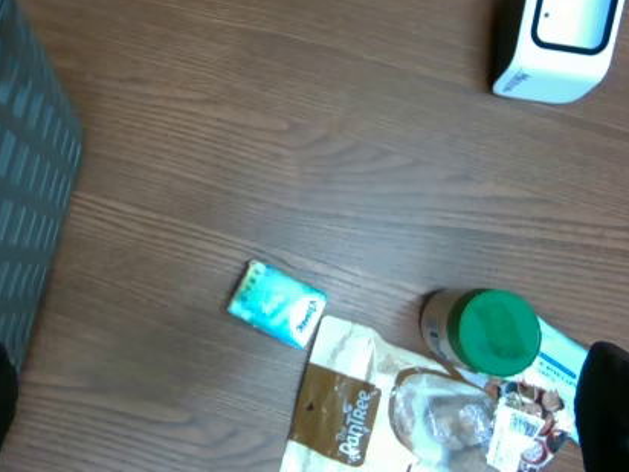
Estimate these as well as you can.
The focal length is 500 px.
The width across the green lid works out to 7 cm.
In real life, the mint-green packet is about 7 cm long.
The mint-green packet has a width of 5 cm.
